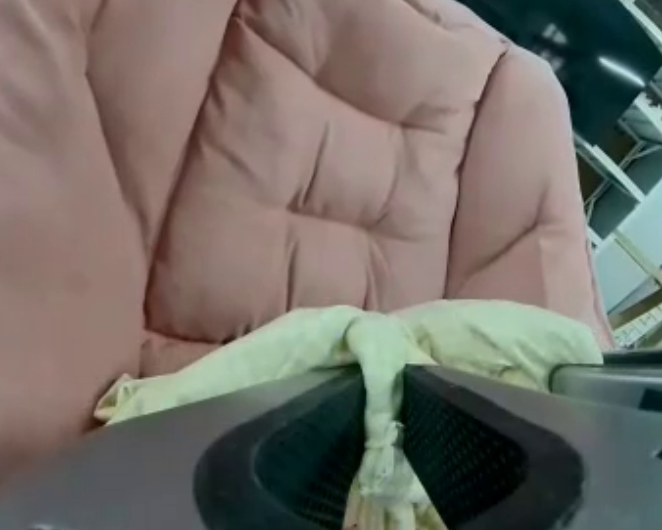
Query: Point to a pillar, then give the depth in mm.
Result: not in view
Query: Point to a pink seat cushion.
Result: (322, 173)
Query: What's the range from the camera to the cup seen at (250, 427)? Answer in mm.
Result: not in the image
Query: What distance separates point (294, 100) from the camera? Answer in mm.
Result: 259
